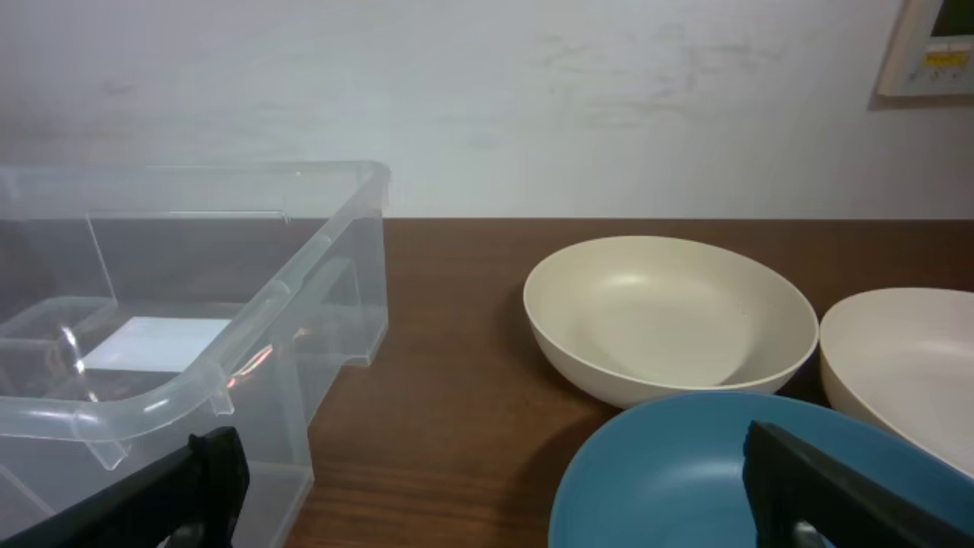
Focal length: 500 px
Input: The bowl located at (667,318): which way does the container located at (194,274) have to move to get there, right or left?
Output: Right.
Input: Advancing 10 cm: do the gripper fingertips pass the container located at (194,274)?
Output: No.
